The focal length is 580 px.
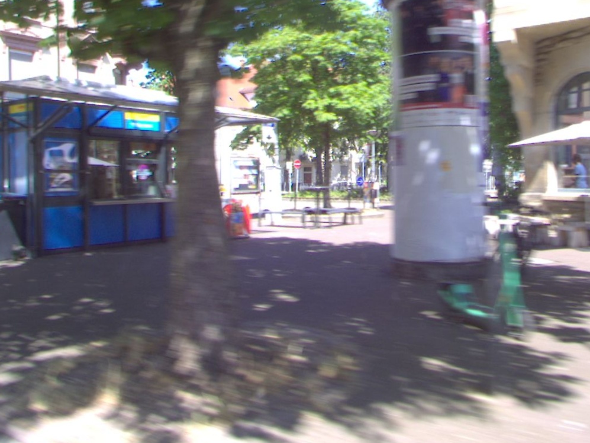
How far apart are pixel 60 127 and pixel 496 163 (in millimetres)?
9606

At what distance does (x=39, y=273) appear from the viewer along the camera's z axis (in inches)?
355

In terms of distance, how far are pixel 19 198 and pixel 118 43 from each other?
21.6 feet

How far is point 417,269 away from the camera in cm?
772

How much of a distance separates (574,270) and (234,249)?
19.1 feet

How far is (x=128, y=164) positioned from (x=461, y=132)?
22.8 ft

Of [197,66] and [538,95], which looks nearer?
[197,66]

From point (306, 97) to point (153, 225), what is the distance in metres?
7.83

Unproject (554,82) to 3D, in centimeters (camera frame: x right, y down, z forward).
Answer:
(576, -295, 1229)

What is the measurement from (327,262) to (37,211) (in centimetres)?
505

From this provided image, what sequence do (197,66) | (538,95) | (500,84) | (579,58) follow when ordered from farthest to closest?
(500,84) > (538,95) > (579,58) > (197,66)

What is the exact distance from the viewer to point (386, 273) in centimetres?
843

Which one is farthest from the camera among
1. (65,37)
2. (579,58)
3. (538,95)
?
(538,95)

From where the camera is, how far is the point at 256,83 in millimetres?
21645

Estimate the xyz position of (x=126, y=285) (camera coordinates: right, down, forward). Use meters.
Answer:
(-2.17, 0.79, 7.88)

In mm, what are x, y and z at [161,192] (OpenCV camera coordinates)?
(-2777, -602, 12476)

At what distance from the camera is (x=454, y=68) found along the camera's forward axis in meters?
7.40

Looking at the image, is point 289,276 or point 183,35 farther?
point 289,276

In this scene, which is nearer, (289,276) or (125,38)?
(125,38)

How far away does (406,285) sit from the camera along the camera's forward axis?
747 cm

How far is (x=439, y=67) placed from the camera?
7.44 metres

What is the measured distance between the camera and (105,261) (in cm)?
999

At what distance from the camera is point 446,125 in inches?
296
